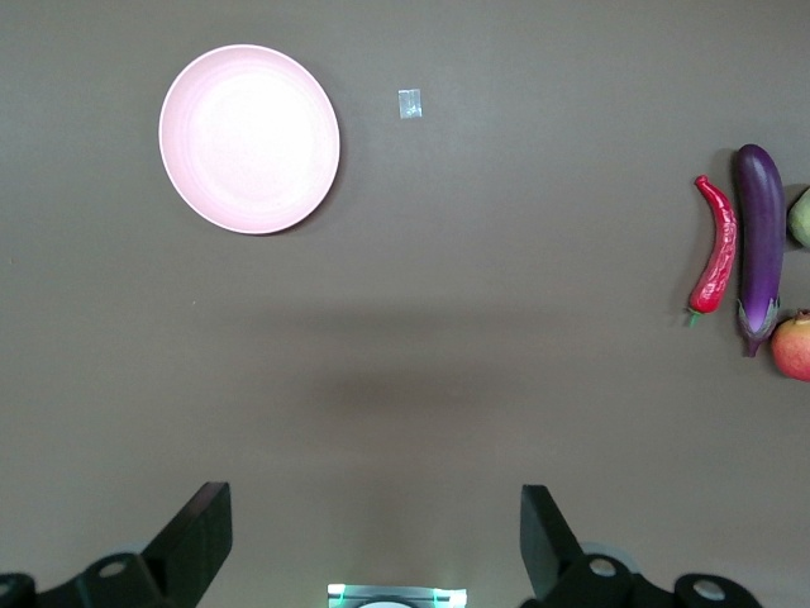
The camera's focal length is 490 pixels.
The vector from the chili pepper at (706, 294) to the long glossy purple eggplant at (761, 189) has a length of 12.6 centimetres.
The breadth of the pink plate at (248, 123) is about 19.6 centimetres.
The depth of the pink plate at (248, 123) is 54.6 centimetres.
